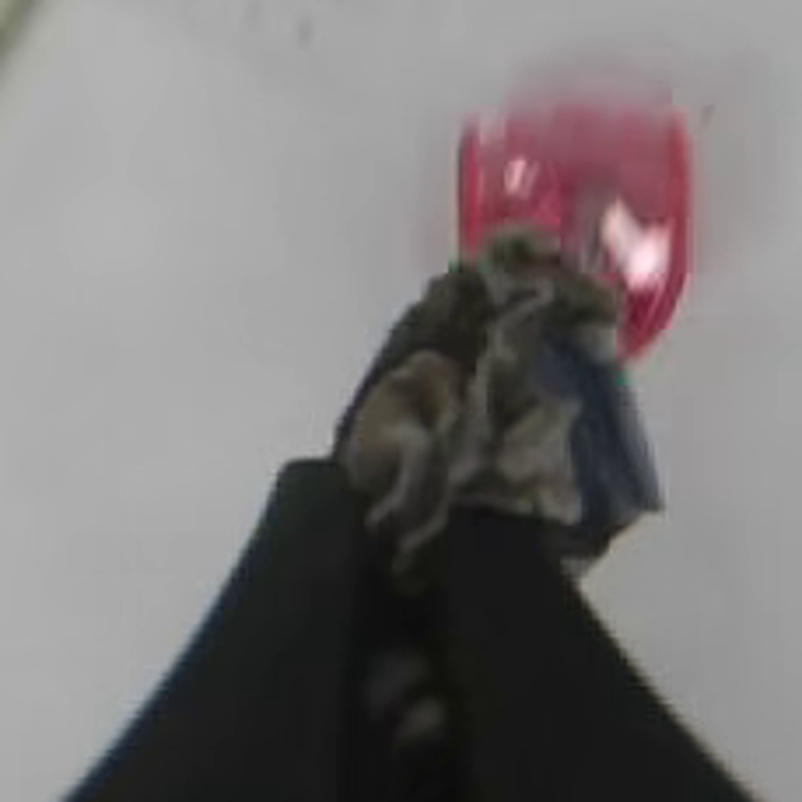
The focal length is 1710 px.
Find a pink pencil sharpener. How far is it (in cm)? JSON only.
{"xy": [576, 190], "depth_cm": 27.3}
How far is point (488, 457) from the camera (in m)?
0.109
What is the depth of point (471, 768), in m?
0.082
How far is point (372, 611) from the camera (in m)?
0.103
